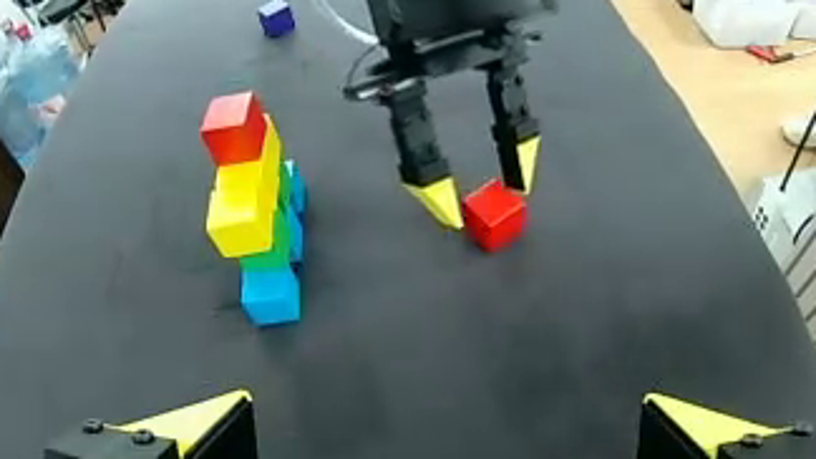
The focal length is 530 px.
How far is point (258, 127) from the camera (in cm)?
30.7
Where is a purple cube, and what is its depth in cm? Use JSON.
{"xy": [278, 21], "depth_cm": 55.7}
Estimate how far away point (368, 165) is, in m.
0.423
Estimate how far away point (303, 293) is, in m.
0.352
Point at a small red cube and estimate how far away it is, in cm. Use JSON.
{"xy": [497, 210], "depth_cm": 34.5}
